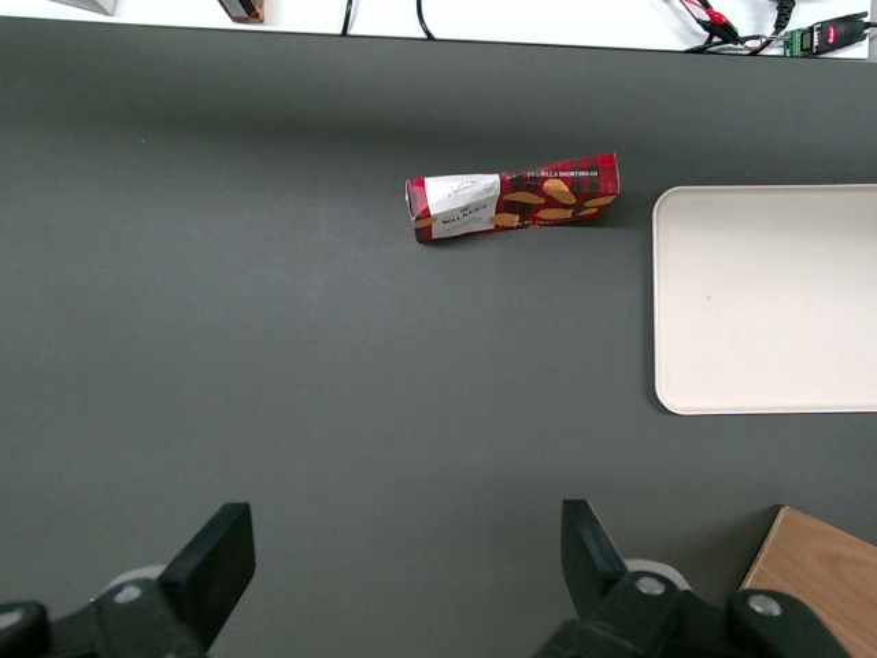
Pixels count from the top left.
Q: How far across, left or right, is the red cookie box at column 513, row 199 from the jaws? (in mm)
A: right by 87 millimeters
Q: Where is the red cookie box at column 513, row 199 vertically relative to where my hand is pointing, in the wrist camera image? (in mm)
A: up by 127 millimeters
Q: How far is it, along the gripper's heading, from the fingertips to the red cookie box at column 513, row 199? (in mm)
A: about 410 millimeters
